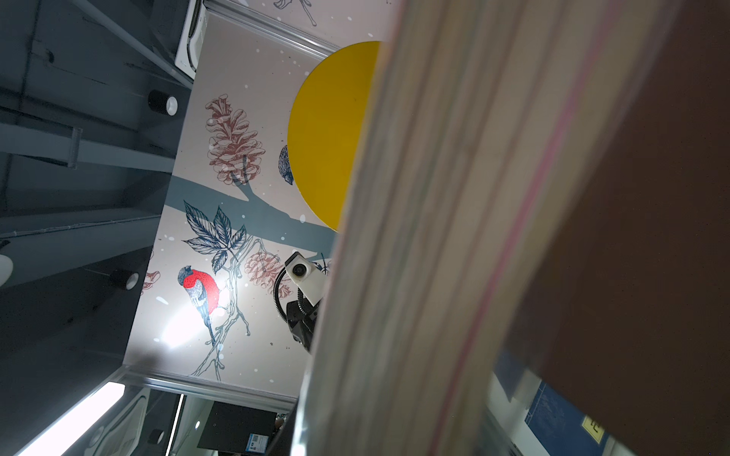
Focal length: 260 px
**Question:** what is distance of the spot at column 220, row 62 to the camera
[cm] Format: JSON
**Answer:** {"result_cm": 73.2}

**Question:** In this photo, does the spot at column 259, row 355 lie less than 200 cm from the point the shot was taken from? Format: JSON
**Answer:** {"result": true}

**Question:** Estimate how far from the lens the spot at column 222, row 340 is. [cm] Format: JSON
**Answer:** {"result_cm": 81.2}

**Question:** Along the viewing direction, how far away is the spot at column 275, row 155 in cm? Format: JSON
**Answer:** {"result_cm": 78.0}

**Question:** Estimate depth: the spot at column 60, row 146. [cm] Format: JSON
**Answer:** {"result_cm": 175.8}

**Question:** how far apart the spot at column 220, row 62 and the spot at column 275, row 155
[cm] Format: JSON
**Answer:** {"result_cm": 27.9}

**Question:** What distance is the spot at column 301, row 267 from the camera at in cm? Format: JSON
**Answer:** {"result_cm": 40.3}

